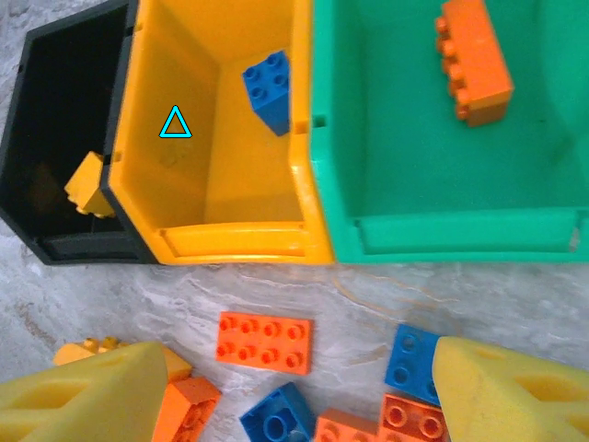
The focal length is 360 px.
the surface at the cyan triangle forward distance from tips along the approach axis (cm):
17.3
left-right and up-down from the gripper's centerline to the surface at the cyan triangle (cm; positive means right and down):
[-8.0, -3.1]
